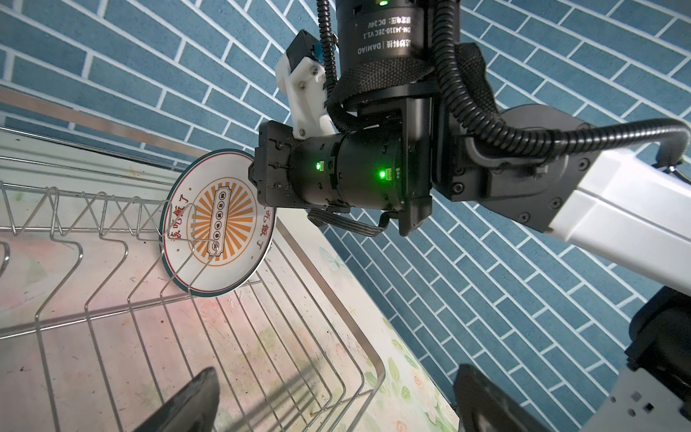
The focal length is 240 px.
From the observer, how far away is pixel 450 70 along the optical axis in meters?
0.106

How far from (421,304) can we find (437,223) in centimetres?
21.4

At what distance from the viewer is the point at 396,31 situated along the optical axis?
10.9 cm

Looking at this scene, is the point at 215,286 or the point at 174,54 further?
the point at 174,54

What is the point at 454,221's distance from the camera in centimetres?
64.2

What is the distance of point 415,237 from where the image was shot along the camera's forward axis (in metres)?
0.689

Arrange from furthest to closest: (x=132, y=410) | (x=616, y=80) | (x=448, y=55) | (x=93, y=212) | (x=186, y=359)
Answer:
(x=616, y=80) > (x=93, y=212) > (x=186, y=359) > (x=132, y=410) > (x=448, y=55)

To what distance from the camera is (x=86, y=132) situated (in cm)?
38.8

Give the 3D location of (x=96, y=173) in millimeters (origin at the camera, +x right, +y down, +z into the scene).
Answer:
(-357, -89, 360)

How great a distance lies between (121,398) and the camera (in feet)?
0.713

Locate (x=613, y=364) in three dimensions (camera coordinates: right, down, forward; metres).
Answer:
(0.567, 0.240, 0.491)

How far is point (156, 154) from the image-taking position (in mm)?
475

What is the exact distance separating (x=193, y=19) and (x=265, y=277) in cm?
39.9

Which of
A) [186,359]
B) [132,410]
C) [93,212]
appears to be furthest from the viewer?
[93,212]

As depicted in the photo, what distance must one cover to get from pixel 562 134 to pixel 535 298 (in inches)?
24.10

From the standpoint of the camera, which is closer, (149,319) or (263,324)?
(149,319)

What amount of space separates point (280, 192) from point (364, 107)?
0.090m

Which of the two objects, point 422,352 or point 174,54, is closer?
point 174,54

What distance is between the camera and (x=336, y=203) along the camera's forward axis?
17.1 cm

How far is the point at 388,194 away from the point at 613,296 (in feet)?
2.183

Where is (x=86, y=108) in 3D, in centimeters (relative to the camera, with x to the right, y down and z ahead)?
(-37.9, -18.3, 36.8)

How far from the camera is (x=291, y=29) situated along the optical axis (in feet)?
1.537

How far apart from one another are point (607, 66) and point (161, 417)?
32.91 inches
